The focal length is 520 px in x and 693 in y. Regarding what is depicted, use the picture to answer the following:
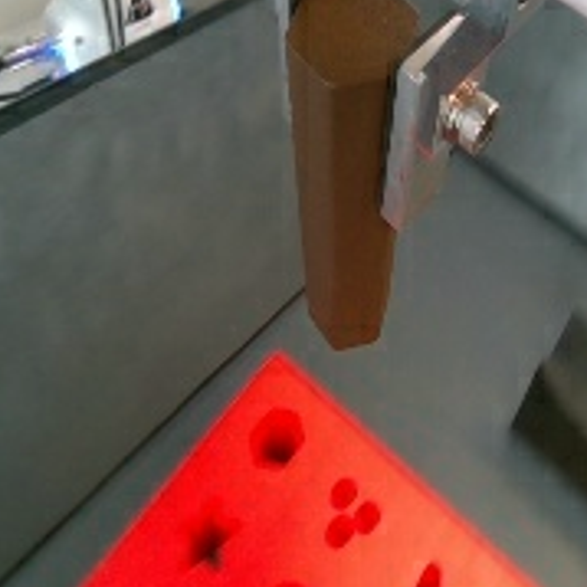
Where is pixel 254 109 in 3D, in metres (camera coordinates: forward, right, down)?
(0.484, -0.037, -0.131)

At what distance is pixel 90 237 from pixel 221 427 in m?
0.152

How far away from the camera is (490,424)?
445mm

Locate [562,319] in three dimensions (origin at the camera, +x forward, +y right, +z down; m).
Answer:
(0.504, 0.272, 0.020)

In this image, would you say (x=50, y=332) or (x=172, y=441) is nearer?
(x=50, y=332)

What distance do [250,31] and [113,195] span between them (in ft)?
0.583

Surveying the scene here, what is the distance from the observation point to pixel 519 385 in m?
0.465

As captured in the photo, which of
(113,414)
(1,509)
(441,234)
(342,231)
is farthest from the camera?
(441,234)

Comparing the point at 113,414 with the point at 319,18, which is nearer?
the point at 319,18

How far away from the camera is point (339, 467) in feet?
1.220

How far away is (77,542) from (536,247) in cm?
49.1

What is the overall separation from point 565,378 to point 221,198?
0.339 meters

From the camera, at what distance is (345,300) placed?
167 mm

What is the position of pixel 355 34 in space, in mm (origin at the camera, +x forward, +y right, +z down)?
(119, 15, -47)

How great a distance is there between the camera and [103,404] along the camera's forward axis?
0.414 metres

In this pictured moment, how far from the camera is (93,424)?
0.411 m

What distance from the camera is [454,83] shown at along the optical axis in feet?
0.339

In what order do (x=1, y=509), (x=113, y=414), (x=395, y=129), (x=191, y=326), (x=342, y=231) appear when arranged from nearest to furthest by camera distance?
(x=395, y=129)
(x=342, y=231)
(x=1, y=509)
(x=113, y=414)
(x=191, y=326)

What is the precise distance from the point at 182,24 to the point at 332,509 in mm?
338

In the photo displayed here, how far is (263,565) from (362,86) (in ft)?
0.921

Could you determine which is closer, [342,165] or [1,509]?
[342,165]

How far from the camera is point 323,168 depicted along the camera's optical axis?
12.9 centimetres

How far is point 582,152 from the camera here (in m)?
0.560
